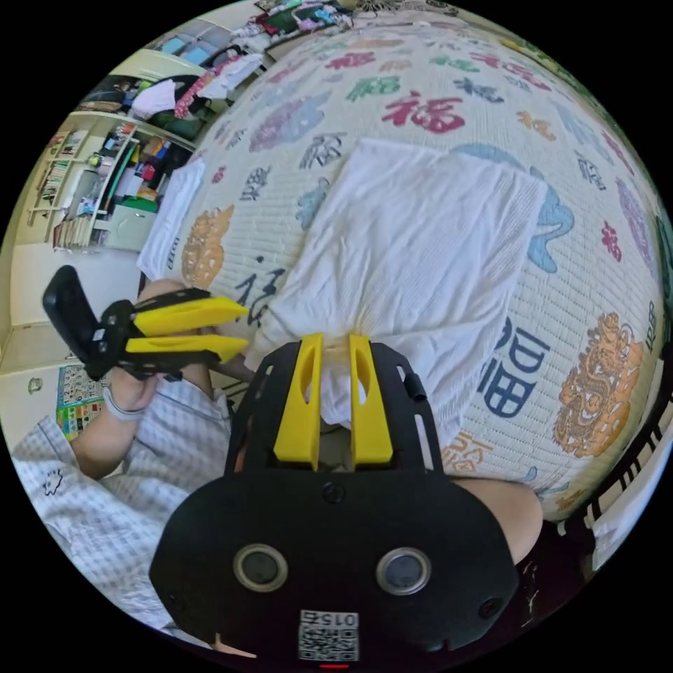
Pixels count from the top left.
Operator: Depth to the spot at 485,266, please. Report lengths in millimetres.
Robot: Approx. 127 mm.
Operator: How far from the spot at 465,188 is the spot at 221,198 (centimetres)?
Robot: Approx. 38.5 cm.
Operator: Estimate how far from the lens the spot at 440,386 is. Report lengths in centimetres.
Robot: Approx. 14.8 cm.
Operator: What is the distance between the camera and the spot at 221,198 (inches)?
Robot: Approx. 10.7 in.
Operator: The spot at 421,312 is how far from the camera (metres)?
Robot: Approx. 0.146 m.
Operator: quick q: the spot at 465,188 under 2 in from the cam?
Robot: No.
